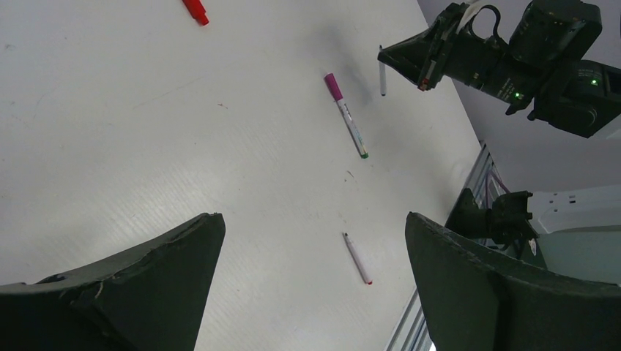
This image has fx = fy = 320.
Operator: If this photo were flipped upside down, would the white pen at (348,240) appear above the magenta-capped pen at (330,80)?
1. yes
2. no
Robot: 1
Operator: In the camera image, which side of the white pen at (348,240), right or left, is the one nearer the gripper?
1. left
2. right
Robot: 1
